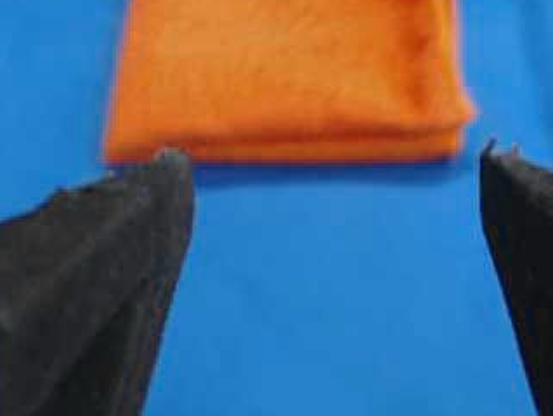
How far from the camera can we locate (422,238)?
41.3 cm

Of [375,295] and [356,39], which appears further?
[356,39]

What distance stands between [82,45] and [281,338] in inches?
7.14

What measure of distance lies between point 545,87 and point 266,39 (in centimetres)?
12.1

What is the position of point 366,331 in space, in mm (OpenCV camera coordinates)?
(31, 43, 388)

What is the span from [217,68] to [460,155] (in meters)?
0.107

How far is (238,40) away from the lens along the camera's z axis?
472mm

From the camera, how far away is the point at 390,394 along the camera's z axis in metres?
0.371

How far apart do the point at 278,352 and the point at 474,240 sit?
87 millimetres

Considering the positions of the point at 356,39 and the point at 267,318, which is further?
the point at 356,39

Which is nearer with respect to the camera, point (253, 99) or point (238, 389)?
point (238, 389)

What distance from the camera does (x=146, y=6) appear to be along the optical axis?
19.15 inches

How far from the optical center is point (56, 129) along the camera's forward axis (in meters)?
0.459

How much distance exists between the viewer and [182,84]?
455 mm

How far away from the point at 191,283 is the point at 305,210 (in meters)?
0.054

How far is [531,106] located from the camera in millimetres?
455

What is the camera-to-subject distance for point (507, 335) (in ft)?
1.257

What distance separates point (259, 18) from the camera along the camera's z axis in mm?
483

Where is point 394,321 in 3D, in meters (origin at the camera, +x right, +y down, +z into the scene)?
(0.041, 0.040, 0.390)

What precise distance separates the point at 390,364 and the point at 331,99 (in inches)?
4.73

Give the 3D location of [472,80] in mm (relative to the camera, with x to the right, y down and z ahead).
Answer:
(84, -54, 467)
